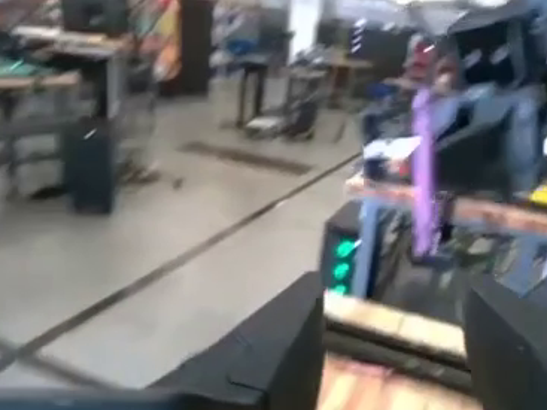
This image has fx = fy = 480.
### Tell me: the spot at pixel (288, 216) or the spot at pixel (361, 51), which is nearer the camera?
The spot at pixel (288, 216).

### how far is it the spot at pixel (142, 306) to the spot at pixel (288, 216)
5.3 feet.

### What distance is there between the spot at pixel (361, 51) and the spot at pixel (24, 230)?
12.6 feet.

### How much distance lies between the spot at pixel (33, 48) and the spot at pixel (143, 203), point to point?
4.5 feet.

